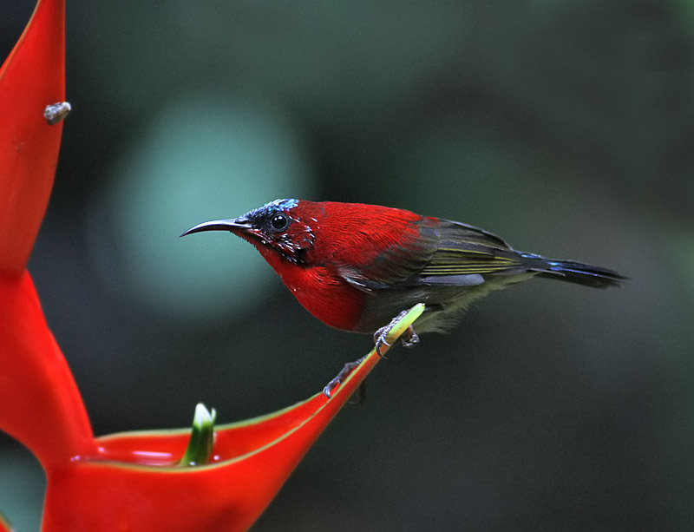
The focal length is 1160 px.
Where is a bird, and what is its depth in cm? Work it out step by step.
Location: (389, 261)
Opposite edges: (185, 233), (625, 279)
Size in pixels = sqrt((625 - 185)**2 + (279 - 233)**2) = 442 px
Physical size ~ 10.6 cm
Depth = focal length * physical size / size in pixels = 1160 * 10.6 / 442 = 27.8 cm
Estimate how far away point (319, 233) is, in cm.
26.3
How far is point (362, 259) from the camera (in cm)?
27.2
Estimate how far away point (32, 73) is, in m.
0.216
